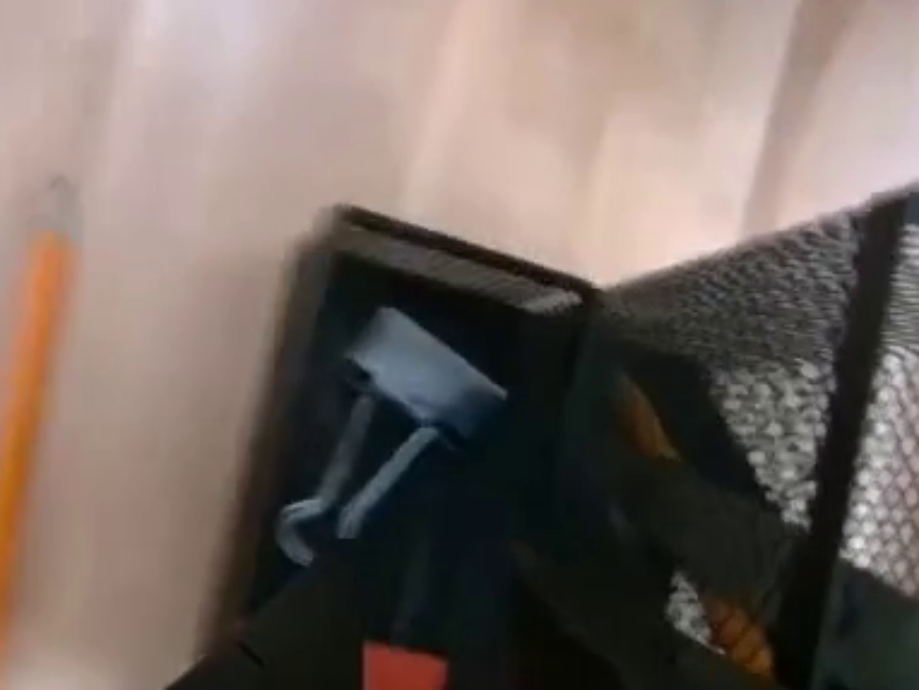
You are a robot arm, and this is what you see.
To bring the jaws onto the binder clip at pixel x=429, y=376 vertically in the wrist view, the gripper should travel 0.9 centimetres up.
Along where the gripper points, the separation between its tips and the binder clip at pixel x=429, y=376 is 6.3 centimetres.
